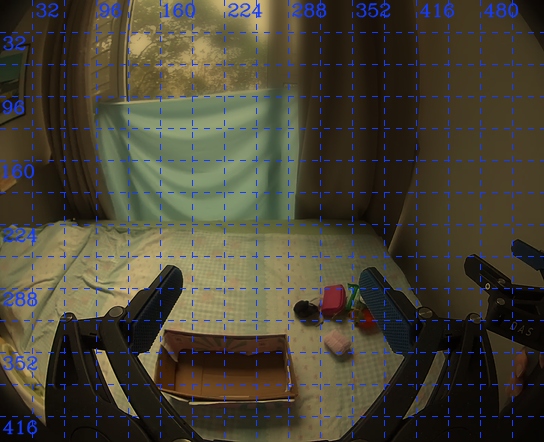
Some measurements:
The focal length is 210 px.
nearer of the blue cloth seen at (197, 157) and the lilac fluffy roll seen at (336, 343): the lilac fluffy roll
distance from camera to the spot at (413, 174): 82.9 centimeters
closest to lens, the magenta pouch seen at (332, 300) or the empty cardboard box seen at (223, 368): the empty cardboard box
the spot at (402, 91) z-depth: 69.3 centimeters
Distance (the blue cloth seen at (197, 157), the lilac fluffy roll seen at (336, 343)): 105.7 centimeters
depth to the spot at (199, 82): 89.6 centimeters
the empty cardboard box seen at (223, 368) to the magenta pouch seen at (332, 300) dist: 37.5 centimeters
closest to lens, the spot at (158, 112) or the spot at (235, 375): the spot at (235, 375)
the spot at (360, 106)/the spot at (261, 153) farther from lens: the spot at (261, 153)
